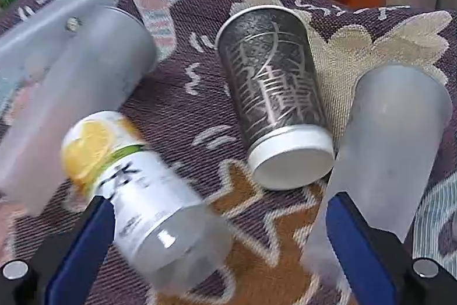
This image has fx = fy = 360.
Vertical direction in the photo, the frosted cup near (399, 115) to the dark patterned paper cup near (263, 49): up.
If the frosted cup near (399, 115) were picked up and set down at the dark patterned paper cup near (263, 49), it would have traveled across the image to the left.
